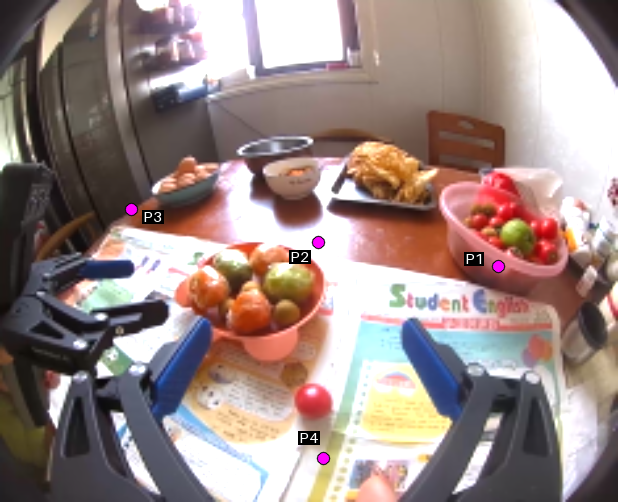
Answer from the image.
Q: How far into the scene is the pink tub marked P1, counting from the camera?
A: 191 millimeters
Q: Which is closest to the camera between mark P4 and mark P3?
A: mark P4
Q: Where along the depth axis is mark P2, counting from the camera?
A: 332 millimeters
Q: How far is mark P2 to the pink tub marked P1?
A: 236 millimeters
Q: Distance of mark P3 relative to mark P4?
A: 1073 millimeters
